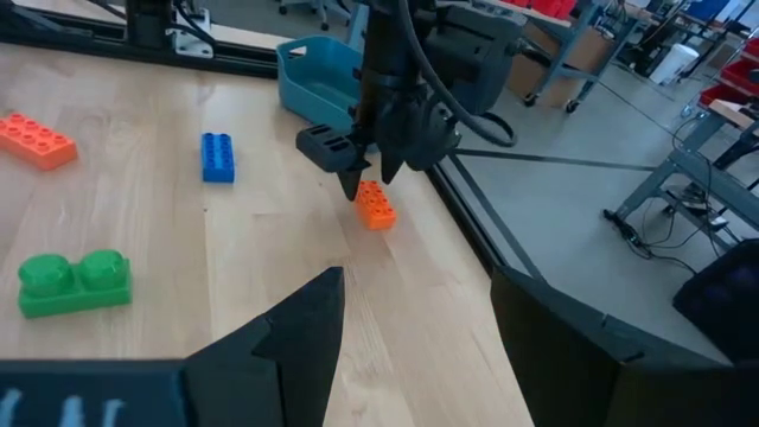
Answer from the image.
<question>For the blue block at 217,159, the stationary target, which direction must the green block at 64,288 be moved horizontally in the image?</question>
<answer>right</answer>
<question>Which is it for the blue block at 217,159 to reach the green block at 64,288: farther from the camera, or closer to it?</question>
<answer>closer</answer>
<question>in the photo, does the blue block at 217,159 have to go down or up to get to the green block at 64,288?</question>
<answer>down</answer>
